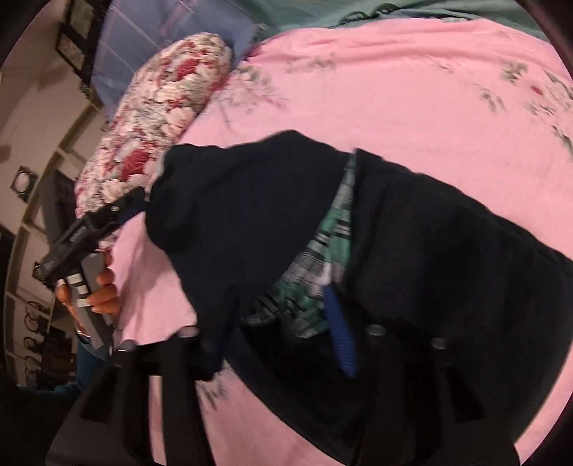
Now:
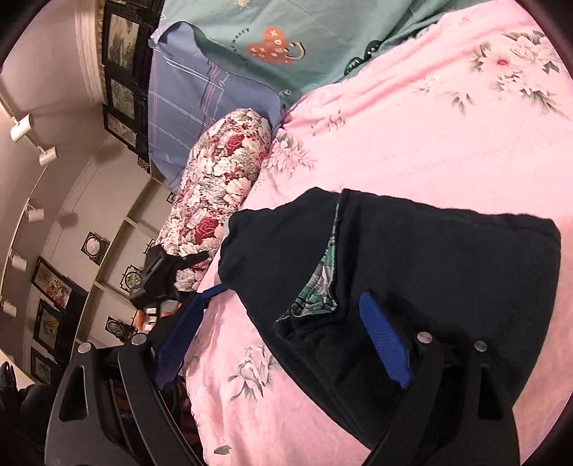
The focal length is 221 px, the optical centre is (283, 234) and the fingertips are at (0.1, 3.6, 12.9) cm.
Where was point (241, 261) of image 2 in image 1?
[175, 210]
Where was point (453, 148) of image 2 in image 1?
[481, 142]
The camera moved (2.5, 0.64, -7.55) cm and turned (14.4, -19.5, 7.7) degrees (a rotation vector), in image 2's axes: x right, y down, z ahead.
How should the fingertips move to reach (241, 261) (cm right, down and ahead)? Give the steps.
In image 1: (175, 210)
Lens distortion: too large to triangulate
Depth by eye ~ 33.1 cm
Right of the camera ~ -6.5 cm
Down from the camera ~ 4.2 cm
From the fingertips = (right, down, depth) - fingertips = (-6.5, 4.2, 33.1) - (0.1, 3.6, 12.9) = (-6.6, 0.6, 20.2) cm
Would closing now pinch that exact spot? no
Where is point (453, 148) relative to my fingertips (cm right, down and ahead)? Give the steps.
In image 1: (481, 142)
Lens distortion: too large to triangulate
Depth by eye ~ 14.5 cm
Right of the camera ~ 15.4 cm
Down from the camera ~ -7.8 cm
From the fingertips = (right, down, depth) - fingertips = (15.4, -7.8, 14.5) - (0.1, 3.6, 12.9) = (15.3, -11.4, 1.6) cm
Would closing now pinch that exact spot? no
